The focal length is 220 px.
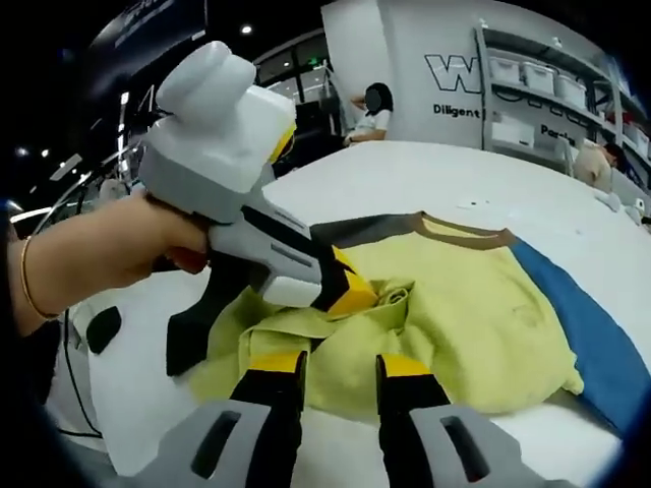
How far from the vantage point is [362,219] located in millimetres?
272

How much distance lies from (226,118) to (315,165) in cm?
60.1

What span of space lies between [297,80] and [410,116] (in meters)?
2.04

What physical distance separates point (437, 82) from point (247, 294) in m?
2.59

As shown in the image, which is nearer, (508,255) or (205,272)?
(508,255)

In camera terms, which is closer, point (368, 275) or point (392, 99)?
point (368, 275)

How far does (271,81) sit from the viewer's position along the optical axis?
9.144ft

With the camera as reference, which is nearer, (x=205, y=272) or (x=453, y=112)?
(x=205, y=272)

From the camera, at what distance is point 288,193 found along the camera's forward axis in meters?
0.44

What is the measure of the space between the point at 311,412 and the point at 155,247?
5.15 inches

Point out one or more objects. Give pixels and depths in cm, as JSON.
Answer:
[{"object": "dark sleeve", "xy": [203, 315], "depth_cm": 16.6}, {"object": "bunched yellow fabric", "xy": [407, 336], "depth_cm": 12.7}]

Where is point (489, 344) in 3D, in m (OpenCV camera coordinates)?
(0.113, 0.066, 0.119)

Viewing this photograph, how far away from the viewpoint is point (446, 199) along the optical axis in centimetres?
31.6

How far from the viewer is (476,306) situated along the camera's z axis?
0.15 m

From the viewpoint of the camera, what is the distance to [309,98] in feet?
8.94

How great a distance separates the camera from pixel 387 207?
31.6 centimetres

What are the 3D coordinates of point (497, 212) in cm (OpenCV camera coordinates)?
(25.4, -6.6, 26.6)

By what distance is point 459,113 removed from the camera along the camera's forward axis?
1.65 meters
